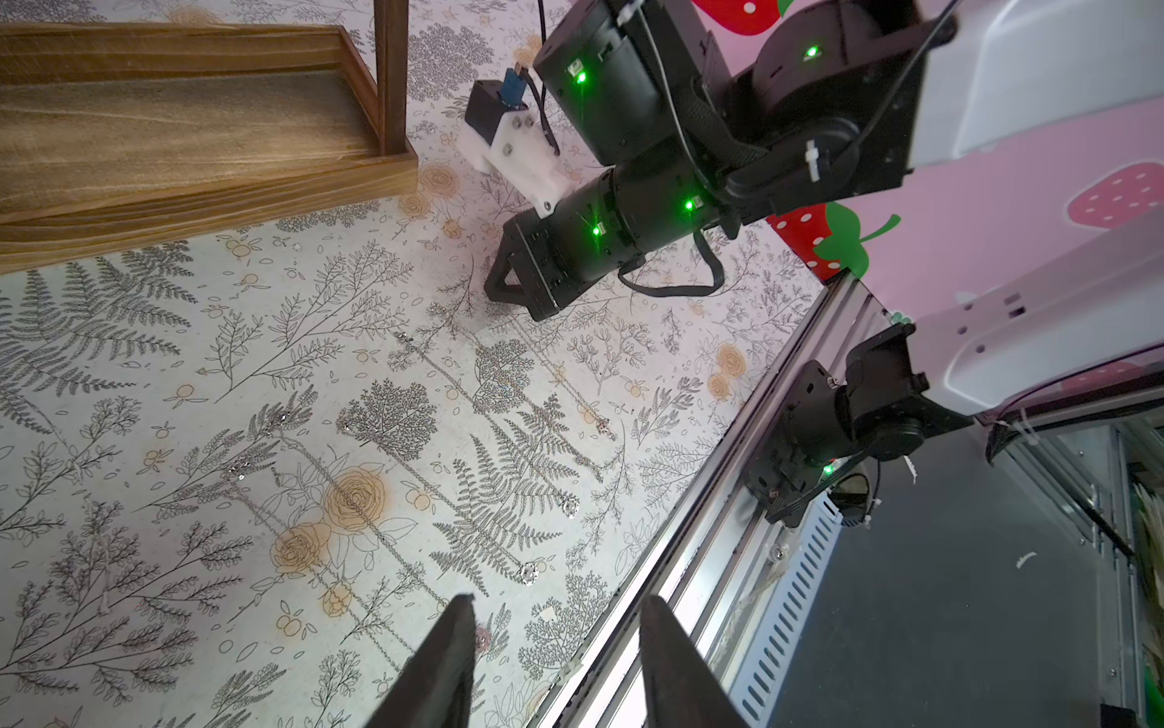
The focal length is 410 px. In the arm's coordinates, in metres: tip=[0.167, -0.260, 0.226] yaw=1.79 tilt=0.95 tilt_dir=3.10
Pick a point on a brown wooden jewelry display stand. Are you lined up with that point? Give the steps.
Brown wooden jewelry display stand: pixel (188, 138)
Spot straight below the gripper: (461, 592)
Gap right in the image ≈ -0.244 m
Gap up in the image ≈ 0.304 m
Image right, in the arm's axes = (cos(yaw), sin(yaw)) = (cos(1.79), sin(1.79)) = (-0.217, 0.976)
Image up, in the arm's axes = (-sin(yaw), cos(yaw)) = (-0.976, -0.217)
Move = gap right × image right + gap up × image up = -0.244 × (-0.217, 0.976) + 0.304 × (-0.976, -0.217) = (-0.244, -0.304) m
Goal = tip + move = (0.167, -0.260) + (-0.244, -0.304) = (-0.077, -0.564) m
Distance to move = √((-0.244)² + (-0.304)²) = 0.390 m
Lined up (within 0.02 m)? 0.390 ≥ 0.02, so no
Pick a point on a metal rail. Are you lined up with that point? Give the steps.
Metal rail: pixel (723, 504)
Spot straight below the gripper: (461, 592)
Gap right in the image ≈ 0.231 m
Gap up in the image ≈ 0.064 m
Image right, in the arm's axes = (cos(yaw), sin(yaw)) = (cos(1.79), sin(1.79)) = (-0.217, 0.976)
Image up, in the arm's axes = (-sin(yaw), cos(yaw)) = (-0.976, -0.217)
Move = gap right × image right + gap up × image up = 0.231 × (-0.217, 0.976) + 0.064 × (-0.976, -0.217) = (-0.113, 0.212) m
Goal = tip + move = (0.167, -0.260) + (-0.113, 0.212) = (0.054, -0.048) m
Distance to move = √((-0.113)² + 0.212²) = 0.240 m
Lined up (within 0.02 m)? 0.240 ≥ 0.02, so no
